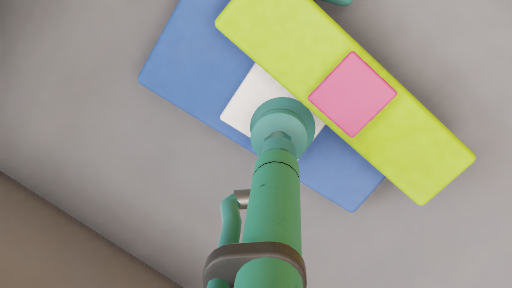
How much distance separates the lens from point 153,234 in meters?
0.272

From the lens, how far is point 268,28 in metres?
0.191

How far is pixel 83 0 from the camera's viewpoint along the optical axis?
0.721 feet

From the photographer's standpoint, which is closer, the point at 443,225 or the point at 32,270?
the point at 32,270

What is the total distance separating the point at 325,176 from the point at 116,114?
0.114 m

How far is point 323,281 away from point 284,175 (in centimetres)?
14.2

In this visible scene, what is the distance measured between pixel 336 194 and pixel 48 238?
6.15 inches

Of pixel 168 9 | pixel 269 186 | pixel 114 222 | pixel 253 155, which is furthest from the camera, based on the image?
pixel 114 222

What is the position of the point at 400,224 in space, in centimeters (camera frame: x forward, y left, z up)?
(25.8, -8.1, -4.5)

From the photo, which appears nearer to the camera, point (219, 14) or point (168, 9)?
point (219, 14)

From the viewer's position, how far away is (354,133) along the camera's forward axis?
0.203 metres

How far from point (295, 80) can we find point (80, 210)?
15.4 cm

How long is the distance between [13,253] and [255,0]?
170 mm

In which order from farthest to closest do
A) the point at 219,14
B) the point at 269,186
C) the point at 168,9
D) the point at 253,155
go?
the point at 253,155 > the point at 168,9 > the point at 219,14 > the point at 269,186

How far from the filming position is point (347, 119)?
7.89 inches

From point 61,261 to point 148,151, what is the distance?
0.073m

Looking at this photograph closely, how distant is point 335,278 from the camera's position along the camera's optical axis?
27.6 centimetres

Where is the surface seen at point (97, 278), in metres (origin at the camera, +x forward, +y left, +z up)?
(0.249, 0.086, -0.073)

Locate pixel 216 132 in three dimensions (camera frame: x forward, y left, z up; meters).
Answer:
(0.243, 0.021, 0.006)

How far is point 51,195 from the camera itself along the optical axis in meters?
0.266

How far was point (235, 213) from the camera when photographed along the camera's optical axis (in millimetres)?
150

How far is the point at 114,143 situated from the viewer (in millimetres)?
249

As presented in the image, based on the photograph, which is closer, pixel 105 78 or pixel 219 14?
pixel 219 14
